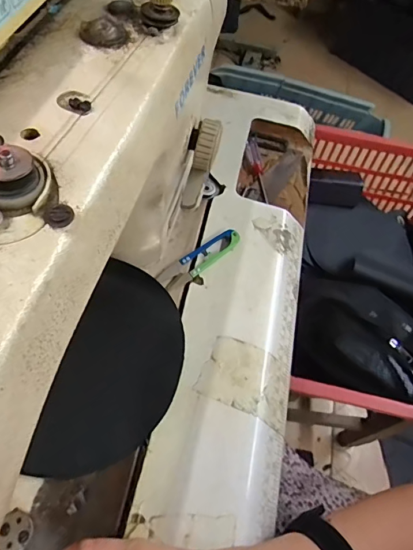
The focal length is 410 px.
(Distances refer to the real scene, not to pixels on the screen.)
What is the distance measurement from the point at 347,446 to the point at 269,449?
0.811 meters

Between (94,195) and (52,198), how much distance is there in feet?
0.063

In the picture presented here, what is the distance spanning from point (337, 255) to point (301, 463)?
13.11 inches

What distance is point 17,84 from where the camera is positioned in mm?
199

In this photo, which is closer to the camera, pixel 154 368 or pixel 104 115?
pixel 104 115

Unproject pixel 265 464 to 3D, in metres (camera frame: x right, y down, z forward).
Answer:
(0.046, 0.152, 0.354)

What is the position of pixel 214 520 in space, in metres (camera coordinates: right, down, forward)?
(0.004, 0.176, 0.318)

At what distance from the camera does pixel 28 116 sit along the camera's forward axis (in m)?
0.184

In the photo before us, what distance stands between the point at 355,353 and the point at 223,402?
1.194 feet

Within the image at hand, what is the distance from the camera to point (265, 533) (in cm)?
33.4

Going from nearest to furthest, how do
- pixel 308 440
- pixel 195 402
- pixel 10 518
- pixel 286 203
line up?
pixel 10 518 → pixel 195 402 → pixel 286 203 → pixel 308 440

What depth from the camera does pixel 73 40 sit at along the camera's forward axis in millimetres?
225

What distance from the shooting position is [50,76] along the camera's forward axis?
202 millimetres

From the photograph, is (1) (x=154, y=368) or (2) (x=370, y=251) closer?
(1) (x=154, y=368)

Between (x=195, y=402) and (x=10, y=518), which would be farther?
(x=195, y=402)

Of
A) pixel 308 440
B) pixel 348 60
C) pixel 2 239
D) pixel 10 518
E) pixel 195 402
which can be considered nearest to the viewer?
pixel 2 239

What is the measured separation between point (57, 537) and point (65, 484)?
3.2cm

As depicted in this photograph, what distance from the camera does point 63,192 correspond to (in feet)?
0.562

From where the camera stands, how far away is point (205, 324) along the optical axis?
39.4 centimetres

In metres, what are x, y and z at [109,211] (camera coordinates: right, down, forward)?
(-0.047, -0.031, 0.194)

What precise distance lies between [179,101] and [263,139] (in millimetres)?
320

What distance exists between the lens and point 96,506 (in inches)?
12.21

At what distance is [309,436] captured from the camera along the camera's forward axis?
107.9cm
